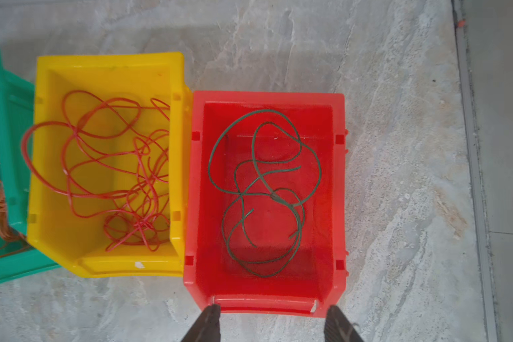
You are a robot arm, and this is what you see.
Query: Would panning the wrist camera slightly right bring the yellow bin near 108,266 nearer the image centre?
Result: no
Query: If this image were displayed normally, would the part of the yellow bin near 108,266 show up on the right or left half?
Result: left
